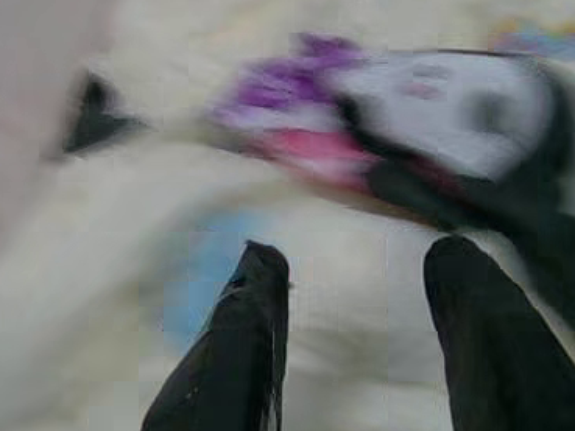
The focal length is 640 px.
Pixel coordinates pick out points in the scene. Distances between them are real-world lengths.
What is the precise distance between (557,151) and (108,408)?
23.1cm

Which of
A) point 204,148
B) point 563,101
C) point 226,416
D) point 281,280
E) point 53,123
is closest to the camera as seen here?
point 226,416

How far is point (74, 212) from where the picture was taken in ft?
1.109

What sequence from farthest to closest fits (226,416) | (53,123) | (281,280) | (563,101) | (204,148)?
1. (53,123)
2. (204,148)
3. (563,101)
4. (281,280)
5. (226,416)

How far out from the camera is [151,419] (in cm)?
7.2

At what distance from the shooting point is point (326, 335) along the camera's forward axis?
246 millimetres

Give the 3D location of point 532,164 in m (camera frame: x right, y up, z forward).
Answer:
(0.113, 0.024, 0.293)

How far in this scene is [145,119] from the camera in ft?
1.587

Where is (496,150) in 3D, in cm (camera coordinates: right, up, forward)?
(9.9, 3.1, 30.0)

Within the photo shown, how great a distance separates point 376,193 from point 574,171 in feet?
0.299

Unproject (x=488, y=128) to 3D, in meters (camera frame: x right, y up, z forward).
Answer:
(0.096, 0.042, 0.304)

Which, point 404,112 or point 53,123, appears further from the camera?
point 53,123

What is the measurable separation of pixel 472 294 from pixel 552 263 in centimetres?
23.2

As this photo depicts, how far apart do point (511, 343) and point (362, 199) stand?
23.9 cm

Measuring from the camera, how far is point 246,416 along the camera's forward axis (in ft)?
0.219

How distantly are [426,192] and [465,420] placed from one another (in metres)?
0.233

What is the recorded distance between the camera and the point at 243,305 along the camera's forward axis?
3.31 inches

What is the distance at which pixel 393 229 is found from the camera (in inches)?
10.46

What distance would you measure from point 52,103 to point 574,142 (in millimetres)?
453

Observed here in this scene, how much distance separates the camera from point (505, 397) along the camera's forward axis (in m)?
0.070

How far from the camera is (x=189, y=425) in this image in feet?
0.218

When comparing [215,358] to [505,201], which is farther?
[505,201]

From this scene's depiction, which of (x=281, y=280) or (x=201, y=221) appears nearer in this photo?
(x=281, y=280)
